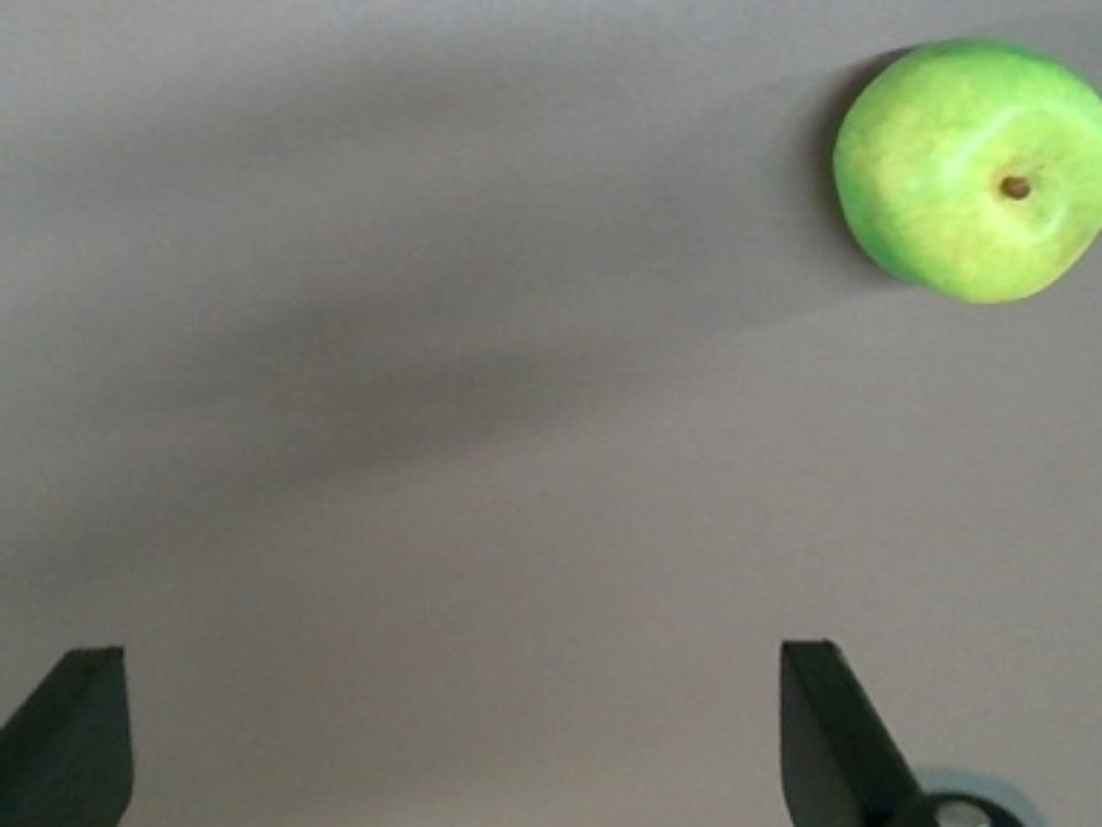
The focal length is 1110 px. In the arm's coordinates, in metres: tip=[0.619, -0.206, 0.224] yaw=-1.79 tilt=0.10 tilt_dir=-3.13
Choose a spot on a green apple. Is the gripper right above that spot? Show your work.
Green apple: pixel (974, 158)
Where the gripper would land: (474, 293)
Gap right in the image: about 0.146 m
Gap up in the image: about 0.052 m
Image right, in the arm's axes = (cos(yaw), sin(yaw)) = (cos(-1.79), sin(-1.79)) = (-0.217, -0.976)
Image up, in the arm's axes = (-sin(yaw), cos(yaw)) = (0.976, -0.217)
Move = gap right * image right + gap up * image up = 0.146 * (-0.217, -0.976) + 0.052 * (0.976, -0.217) = (0.019, -0.154) m
New position = tip + move = (0.619, -0.206) + (0.019, -0.154) = (0.638, -0.360) m
Length of the move = sqrt(0.019^2 + (-0.154)^2) = 0.155 m
Lined up (within 0.02 m)? 0.155 >= 0.02, so no
